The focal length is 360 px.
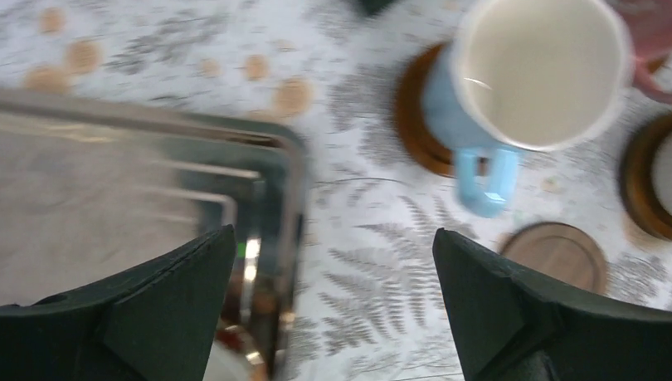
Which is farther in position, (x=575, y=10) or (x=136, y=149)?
(x=136, y=149)

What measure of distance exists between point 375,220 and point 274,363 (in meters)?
0.14

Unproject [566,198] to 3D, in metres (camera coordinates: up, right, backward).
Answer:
(-0.007, 0.188, -0.287)

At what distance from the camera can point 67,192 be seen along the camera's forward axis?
296 millimetres

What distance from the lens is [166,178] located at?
0.963 feet

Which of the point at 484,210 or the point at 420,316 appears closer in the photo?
the point at 484,210

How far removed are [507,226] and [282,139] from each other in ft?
0.64

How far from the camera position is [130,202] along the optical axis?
29.5cm

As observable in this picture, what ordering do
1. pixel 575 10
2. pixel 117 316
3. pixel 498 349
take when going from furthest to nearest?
pixel 575 10 > pixel 498 349 > pixel 117 316

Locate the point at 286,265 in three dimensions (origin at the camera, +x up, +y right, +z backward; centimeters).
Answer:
(-6.1, -4.0, -29.1)

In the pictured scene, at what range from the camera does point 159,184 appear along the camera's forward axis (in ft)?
0.96

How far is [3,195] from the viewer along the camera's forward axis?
0.976 feet

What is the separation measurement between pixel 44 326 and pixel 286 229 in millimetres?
239

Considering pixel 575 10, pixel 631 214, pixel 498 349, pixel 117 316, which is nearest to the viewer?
pixel 117 316

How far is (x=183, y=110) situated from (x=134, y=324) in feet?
0.82

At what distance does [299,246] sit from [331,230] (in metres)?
0.03

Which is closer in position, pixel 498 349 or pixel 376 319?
pixel 498 349

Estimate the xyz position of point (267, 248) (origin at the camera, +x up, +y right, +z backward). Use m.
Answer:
(-0.048, -0.056, -0.292)

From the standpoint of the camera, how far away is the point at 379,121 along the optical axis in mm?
290

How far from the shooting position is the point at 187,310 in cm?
10.2

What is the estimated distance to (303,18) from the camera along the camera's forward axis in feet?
0.95

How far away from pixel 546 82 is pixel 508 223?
5.15 inches

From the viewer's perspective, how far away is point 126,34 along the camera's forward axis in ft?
0.97
